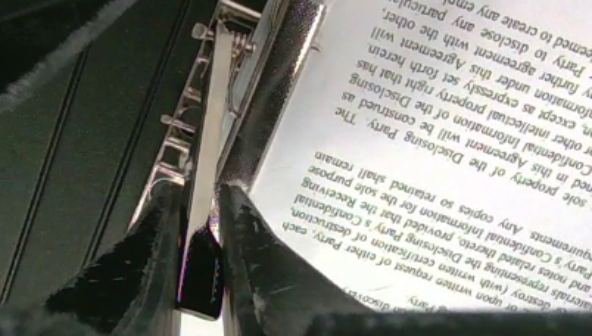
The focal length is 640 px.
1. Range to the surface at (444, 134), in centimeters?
16.5
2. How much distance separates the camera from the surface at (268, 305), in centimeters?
8.1
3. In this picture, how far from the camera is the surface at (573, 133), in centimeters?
16.6
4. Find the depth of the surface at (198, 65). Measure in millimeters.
156
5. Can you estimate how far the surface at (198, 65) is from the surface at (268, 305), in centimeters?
8.9
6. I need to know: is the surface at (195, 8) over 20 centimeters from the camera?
No.
